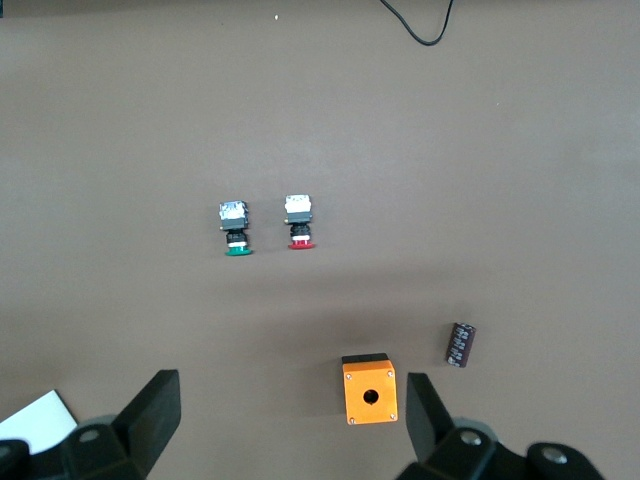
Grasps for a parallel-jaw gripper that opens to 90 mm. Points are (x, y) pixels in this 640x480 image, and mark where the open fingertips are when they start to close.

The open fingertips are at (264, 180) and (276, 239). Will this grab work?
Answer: No

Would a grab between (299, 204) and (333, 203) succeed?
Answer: No

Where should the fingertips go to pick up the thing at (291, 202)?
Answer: [[283, 223], [317, 221]]

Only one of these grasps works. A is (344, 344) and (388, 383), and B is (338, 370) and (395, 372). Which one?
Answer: B

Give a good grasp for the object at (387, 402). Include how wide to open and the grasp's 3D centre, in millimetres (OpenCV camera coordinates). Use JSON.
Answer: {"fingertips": [[338, 389], [398, 384]], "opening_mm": 90, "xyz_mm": [68, 216, 574]}

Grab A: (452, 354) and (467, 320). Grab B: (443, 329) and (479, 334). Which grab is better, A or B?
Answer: B

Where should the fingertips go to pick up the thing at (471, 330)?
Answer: [[455, 370], [463, 314]]

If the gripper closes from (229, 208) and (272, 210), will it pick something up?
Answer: No

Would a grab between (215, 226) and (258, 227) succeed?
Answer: Yes

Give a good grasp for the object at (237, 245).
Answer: [[219, 230], [255, 226]]

